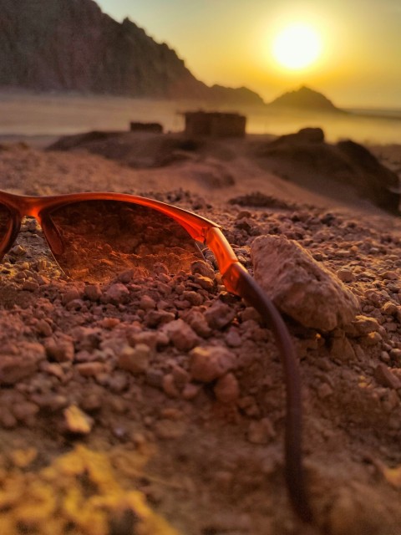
* **the tinted lens seen at (116, 241) ↔ the small stone seen at (210, 363) distance (metres):** 0.106
* **the large rock camera distance (metres):** 0.224
* **farther object (the tinted lens seen at (116, 241) | the sunglasses temple arm seen at (288, 361)):** tinted lens
* **the small stone seen at (210, 363) depth estimate (metres):** 0.208
* **greater camera distance (point (339, 455), point (153, 302)):** point (153, 302)
* **range to point (230, 359) (metres):** 0.213
* **point (341, 405) camera depth (metres):** 0.221
